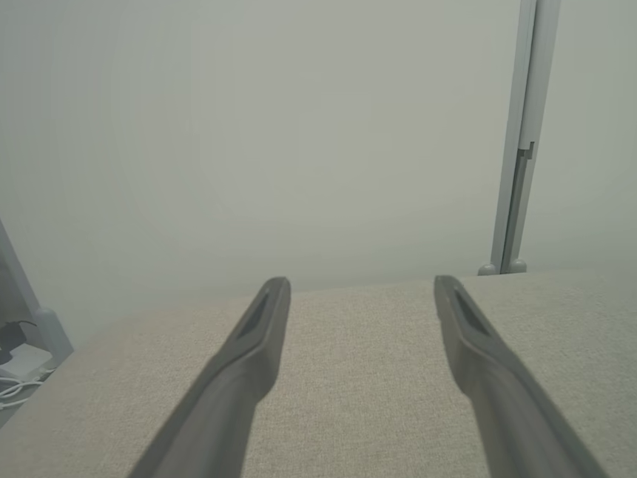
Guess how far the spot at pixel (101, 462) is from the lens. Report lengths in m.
0.286 meters.
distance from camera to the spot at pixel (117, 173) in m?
0.708 meters.
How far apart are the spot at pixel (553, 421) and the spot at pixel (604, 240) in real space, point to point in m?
0.934 meters.
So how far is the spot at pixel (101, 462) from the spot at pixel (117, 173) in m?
0.547 meters.
